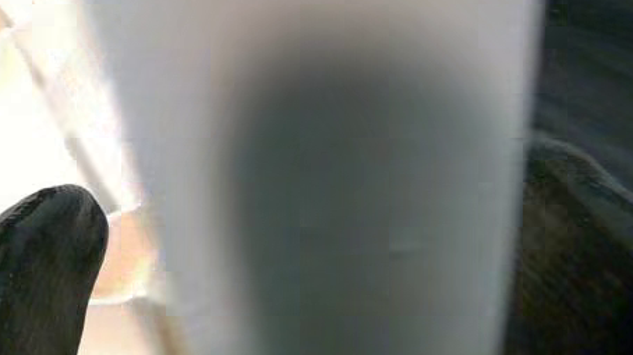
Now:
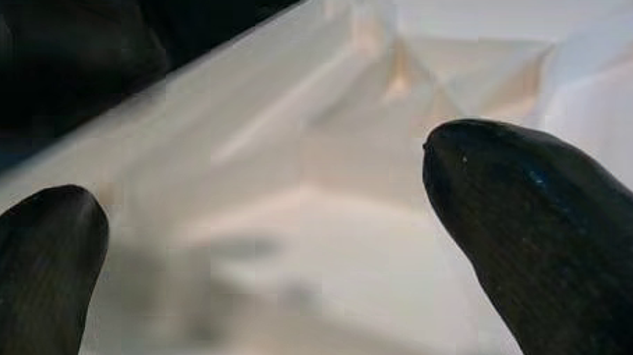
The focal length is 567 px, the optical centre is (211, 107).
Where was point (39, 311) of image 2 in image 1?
on the gripper
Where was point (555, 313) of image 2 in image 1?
on the gripper
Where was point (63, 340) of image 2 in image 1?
on the gripper
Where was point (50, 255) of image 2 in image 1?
on the gripper
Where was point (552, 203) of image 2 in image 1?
on the gripper
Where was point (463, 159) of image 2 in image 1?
on the gripper
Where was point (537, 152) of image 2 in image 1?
on the gripper
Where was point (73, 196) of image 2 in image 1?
on the gripper
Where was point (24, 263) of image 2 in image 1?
on the gripper
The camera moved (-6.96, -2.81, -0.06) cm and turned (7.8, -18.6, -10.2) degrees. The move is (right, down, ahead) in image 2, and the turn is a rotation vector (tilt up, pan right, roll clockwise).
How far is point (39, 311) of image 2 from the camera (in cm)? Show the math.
In image 1: it moves with the camera, so can't triangulate
Depth ≈ 7.2 cm
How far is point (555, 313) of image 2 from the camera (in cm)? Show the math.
In image 1: it moves with the camera, so can't triangulate
Depth ≈ 6.8 cm
